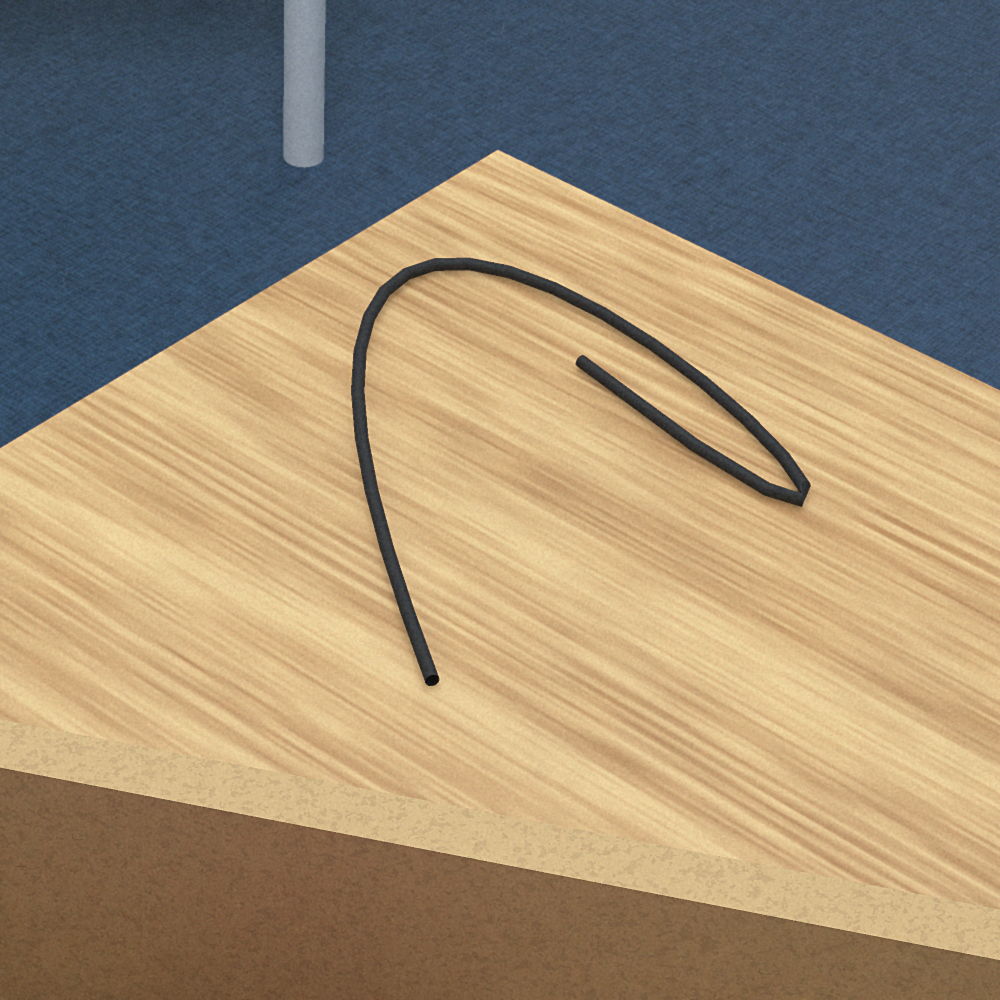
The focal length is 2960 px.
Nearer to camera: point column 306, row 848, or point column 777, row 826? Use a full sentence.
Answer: Depth-wise, of point column 306, row 848 and point column 777, row 826, the nearer is point column 306, row 848.
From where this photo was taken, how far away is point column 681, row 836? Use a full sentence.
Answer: From the lens, point column 681, row 836 is about 64.4cm away.
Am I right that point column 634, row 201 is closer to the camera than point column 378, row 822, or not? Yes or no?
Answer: No
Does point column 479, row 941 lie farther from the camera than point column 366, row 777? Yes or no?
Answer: No
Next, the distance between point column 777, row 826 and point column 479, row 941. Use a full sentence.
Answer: The direct distance between point column 777, row 826 and point column 479, row 941 works out to 12.3cm.
